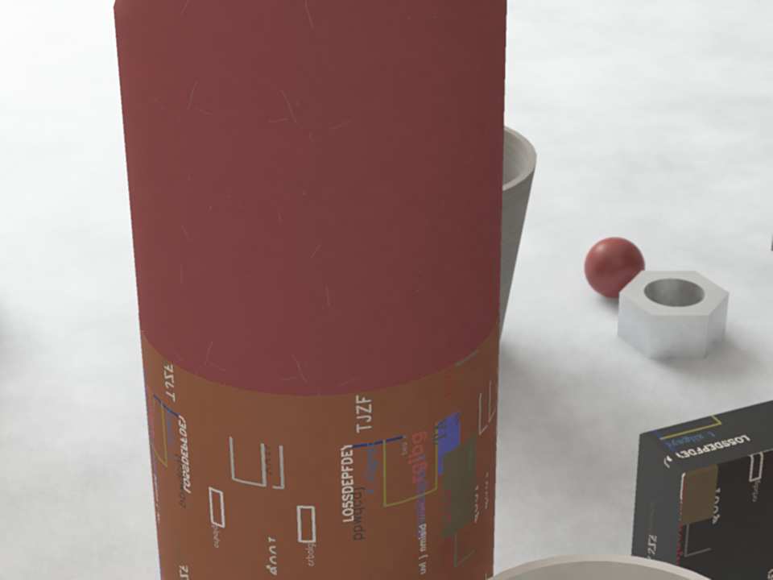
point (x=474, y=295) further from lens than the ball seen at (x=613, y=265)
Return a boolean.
false
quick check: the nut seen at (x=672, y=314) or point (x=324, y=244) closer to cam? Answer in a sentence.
Point (x=324, y=244) is closer to the camera.
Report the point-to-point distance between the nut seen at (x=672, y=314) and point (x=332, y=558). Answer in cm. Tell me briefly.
Estimated: 32.0 centimeters.
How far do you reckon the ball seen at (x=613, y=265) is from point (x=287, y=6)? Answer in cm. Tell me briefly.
Approximately 40.5 centimeters.
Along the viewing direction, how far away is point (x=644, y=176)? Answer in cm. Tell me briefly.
Somewhere near 87.2 centimeters.
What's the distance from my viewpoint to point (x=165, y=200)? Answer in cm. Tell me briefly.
Looks like 38.7 centimeters.
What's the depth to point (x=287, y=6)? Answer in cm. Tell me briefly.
Looks like 35.9 centimeters.
